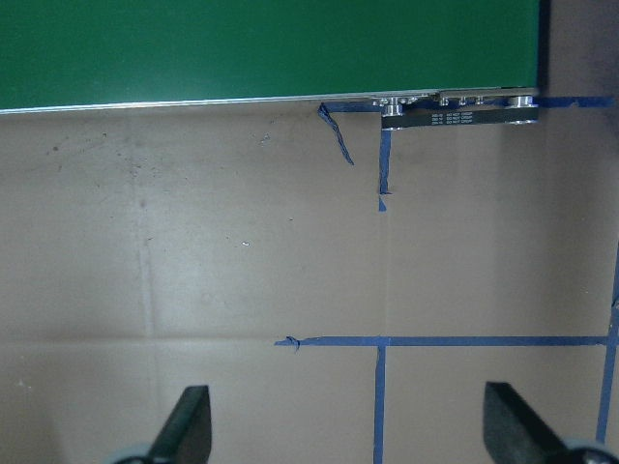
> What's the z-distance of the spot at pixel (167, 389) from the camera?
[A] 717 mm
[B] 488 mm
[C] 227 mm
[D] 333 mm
[B]
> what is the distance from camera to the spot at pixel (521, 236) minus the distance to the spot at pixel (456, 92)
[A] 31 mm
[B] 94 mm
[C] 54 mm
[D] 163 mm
[B]
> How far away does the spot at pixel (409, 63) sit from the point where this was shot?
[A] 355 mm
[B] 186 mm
[A]
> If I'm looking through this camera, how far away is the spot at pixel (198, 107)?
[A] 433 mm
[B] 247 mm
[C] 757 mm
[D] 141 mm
[A]
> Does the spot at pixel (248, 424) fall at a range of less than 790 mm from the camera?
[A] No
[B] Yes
[B]
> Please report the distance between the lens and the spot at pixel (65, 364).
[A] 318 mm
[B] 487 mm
[B]
